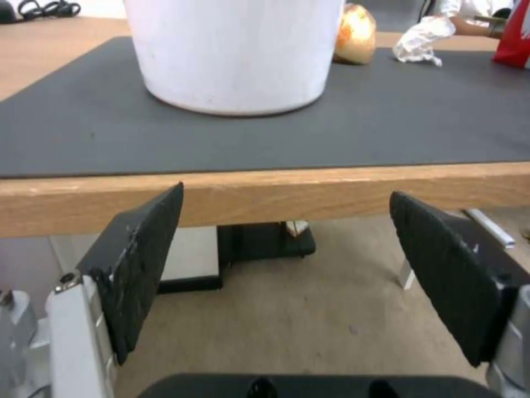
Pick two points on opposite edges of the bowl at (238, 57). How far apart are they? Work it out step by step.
True size ≈ 17.3 cm
Edge pixels: (137, 57), (332, 57)
Size in the image = 332 − 137 = 195 px
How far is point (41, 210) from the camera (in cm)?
16.1
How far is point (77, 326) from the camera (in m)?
0.065
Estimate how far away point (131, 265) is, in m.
0.085
